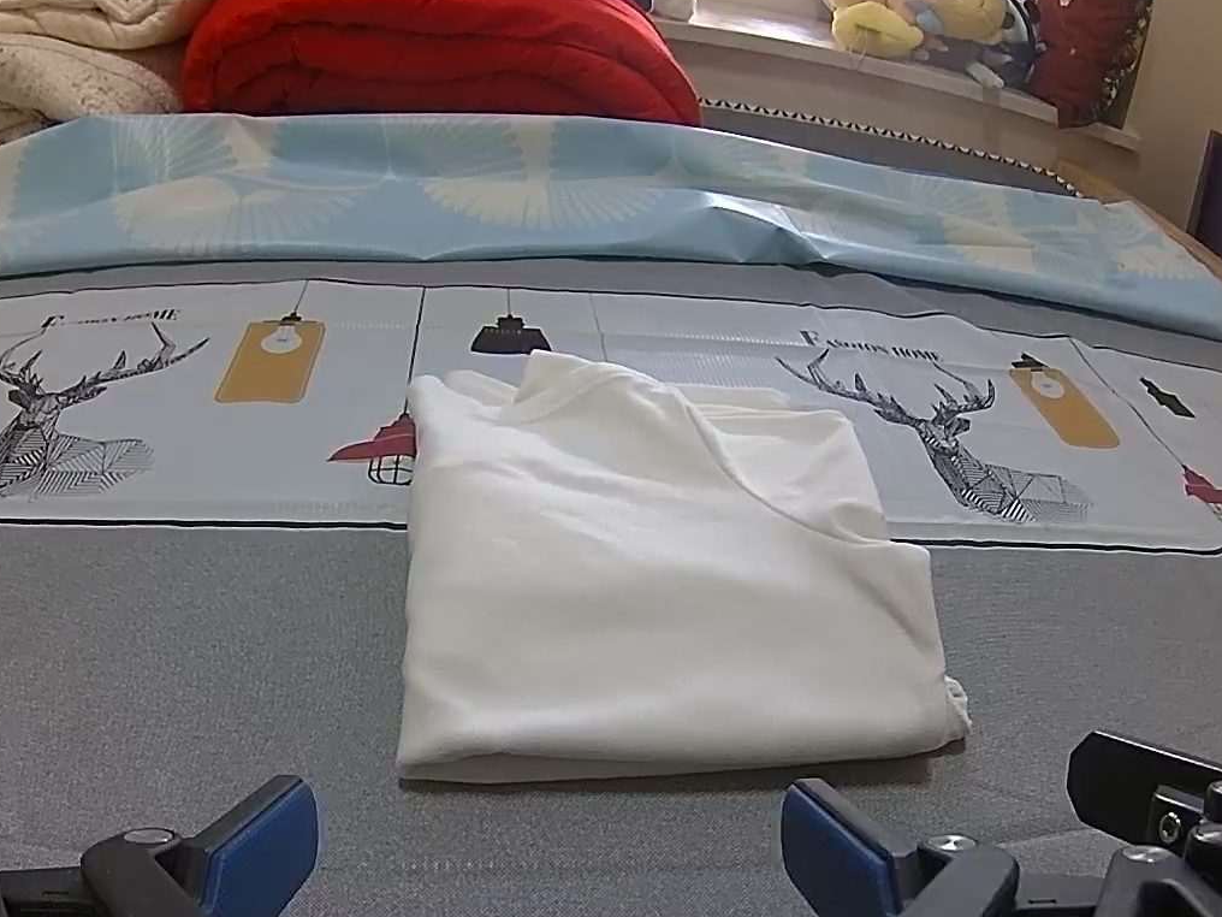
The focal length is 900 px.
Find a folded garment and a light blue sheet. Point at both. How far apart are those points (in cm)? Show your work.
Folded garment: pixel (652, 591), depth ≈ 38.0 cm
Light blue sheet: pixel (460, 194), depth ≈ 80.3 cm
Difference in the image plane ≈ 39.8 cm
Depth difference = 80.3 − 38.0 = 42.3 cm
Total distance = √(difference in the image plane² + depth difference²) = √(39.8² + 42.3²) = 58.1 cm
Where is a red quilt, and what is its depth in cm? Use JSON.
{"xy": [435, 43], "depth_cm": 80.5}
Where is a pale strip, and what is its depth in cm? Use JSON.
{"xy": [99, 410], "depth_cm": 53.1}
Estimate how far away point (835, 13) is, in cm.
128.6
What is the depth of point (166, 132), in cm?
79.8
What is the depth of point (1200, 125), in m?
1.190
